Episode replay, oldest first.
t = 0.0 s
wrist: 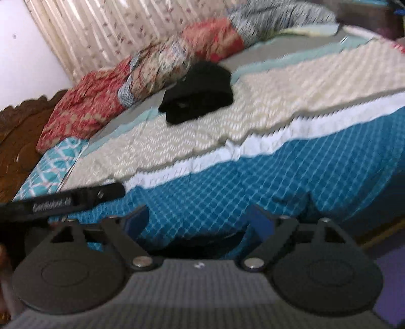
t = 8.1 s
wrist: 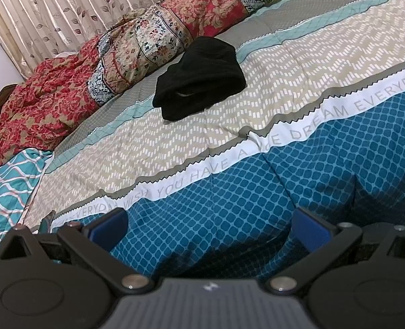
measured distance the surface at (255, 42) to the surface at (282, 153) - 42 centimeters
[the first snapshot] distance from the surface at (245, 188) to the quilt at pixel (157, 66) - 79 centimeters
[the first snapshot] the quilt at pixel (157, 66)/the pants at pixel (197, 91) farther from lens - The quilt
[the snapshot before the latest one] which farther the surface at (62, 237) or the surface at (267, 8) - The surface at (267, 8)
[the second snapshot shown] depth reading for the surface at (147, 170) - 48 centimeters
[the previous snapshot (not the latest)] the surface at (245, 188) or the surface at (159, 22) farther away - The surface at (159, 22)
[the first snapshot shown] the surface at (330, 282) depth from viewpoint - 4 centimeters
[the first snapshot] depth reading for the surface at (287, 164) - 23 centimeters
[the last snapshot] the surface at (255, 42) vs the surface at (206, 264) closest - The surface at (206, 264)
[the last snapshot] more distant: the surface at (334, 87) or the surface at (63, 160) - The surface at (63, 160)
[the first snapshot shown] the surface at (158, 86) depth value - 84 centimeters
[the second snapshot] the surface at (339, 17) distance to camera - 49 centimeters
